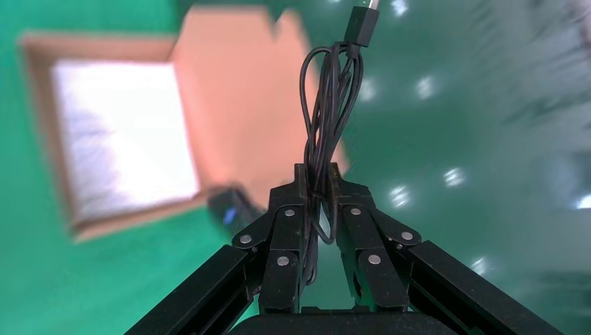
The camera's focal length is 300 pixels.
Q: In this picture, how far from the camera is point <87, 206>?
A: About 13.9 in
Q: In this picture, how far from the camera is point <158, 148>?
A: About 16.0 in
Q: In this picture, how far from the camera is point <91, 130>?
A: About 14.6 in
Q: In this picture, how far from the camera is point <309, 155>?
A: About 6.1 in
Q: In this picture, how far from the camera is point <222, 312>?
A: About 3.4 in
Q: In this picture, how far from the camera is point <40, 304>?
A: About 12.5 in
